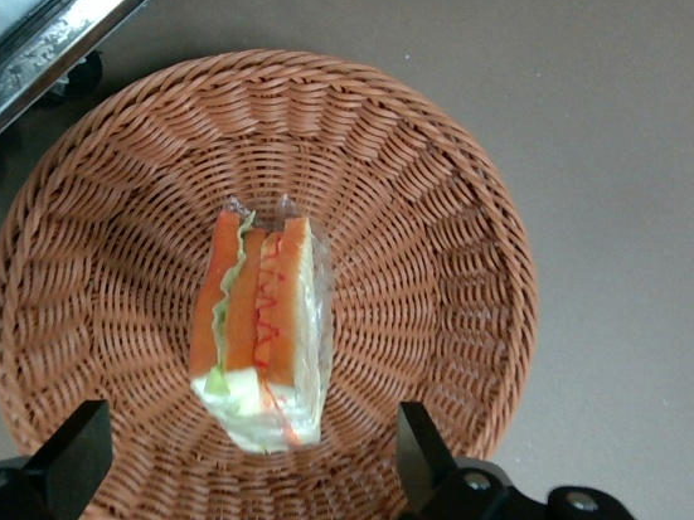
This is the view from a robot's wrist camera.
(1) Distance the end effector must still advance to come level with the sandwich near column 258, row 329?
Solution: About 3.5 cm along the axis.
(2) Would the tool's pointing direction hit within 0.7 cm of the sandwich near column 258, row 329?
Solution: no
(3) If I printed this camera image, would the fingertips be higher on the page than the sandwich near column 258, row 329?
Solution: No.
